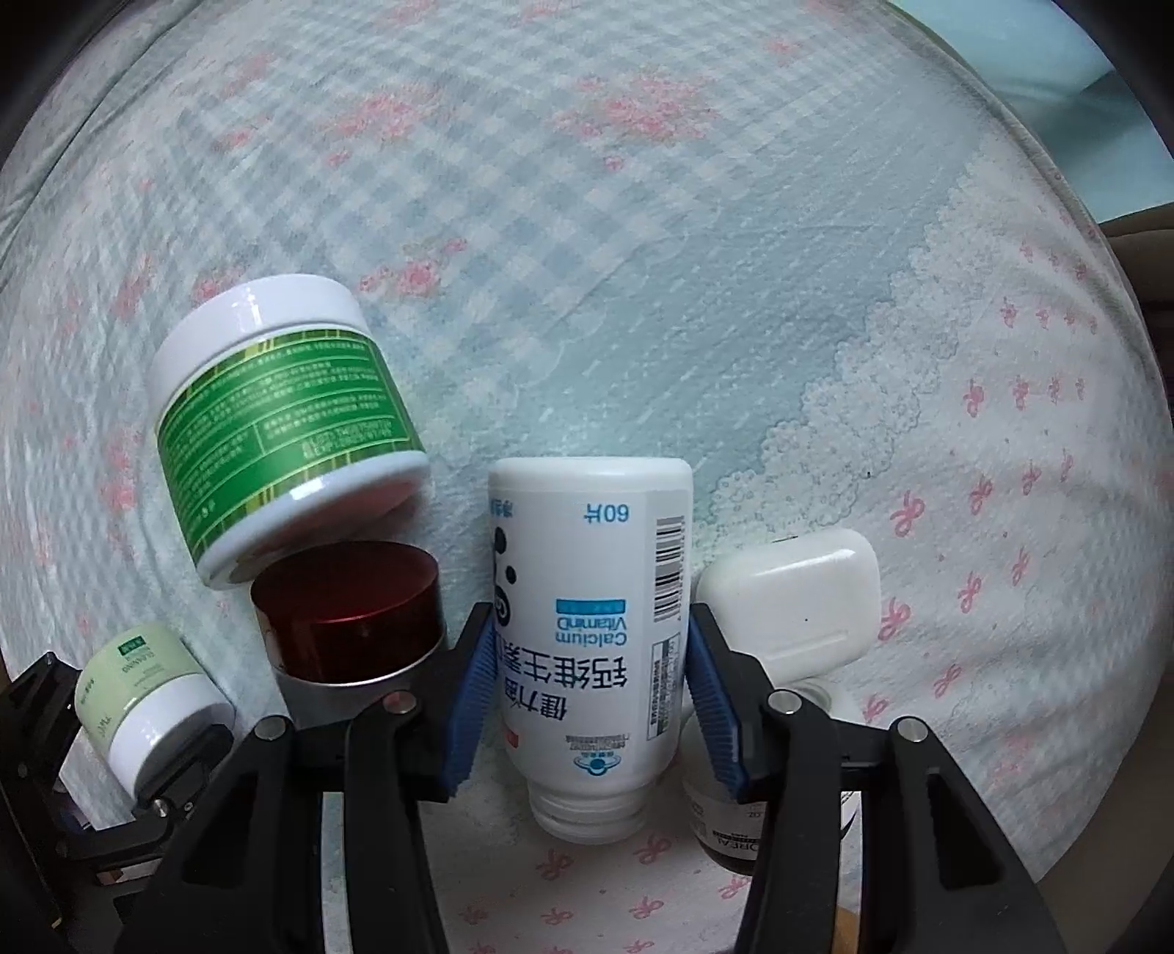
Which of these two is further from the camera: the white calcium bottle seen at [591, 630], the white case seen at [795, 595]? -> the white case
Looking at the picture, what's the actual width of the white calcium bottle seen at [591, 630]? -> 4.1 cm
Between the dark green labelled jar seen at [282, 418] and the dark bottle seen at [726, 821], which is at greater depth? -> the dark bottle
